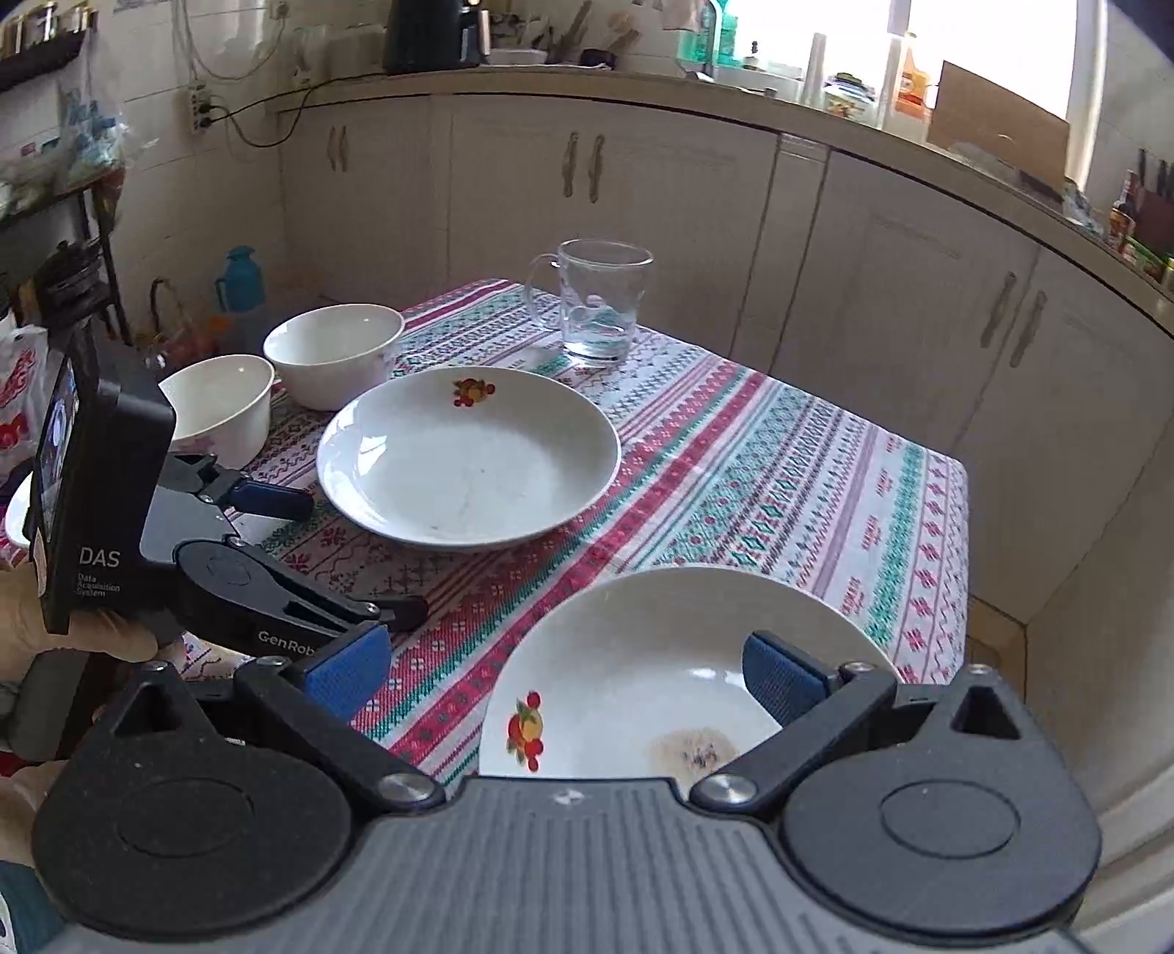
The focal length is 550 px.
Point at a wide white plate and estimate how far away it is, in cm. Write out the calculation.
Position in the image: (450, 459)
Edge pixels: (317, 457), (619, 457)
Size in pixels = 619 - 317 = 302 px
True size ≈ 17.9 cm
Depth = focal length · true size / size in pixels = 550 · 17.9 / 302 = 32.6 cm
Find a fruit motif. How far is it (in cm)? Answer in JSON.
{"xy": [523, 733], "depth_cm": 19.4}
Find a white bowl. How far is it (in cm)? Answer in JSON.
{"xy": [218, 398], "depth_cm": 34.5}
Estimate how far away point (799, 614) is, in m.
0.236
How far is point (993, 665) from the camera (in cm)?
88.2
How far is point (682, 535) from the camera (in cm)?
32.0
